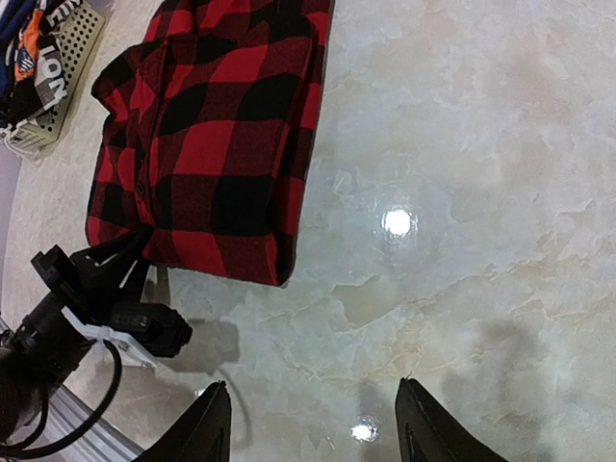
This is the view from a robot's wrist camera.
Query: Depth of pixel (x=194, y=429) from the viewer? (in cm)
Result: 6.4 centimeters
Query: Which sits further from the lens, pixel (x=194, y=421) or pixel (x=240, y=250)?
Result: pixel (x=240, y=250)
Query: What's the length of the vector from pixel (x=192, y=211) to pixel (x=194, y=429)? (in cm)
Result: 17.3 centimeters
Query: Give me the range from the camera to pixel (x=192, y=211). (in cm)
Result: 21.7 centimeters
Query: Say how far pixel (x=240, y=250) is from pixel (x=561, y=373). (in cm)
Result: 21.8 centimeters
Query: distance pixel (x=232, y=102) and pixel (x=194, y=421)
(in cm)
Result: 21.3 centimeters
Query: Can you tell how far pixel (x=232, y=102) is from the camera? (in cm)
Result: 22.5 centimeters
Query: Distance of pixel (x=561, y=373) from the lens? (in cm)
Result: 14.0 centimeters
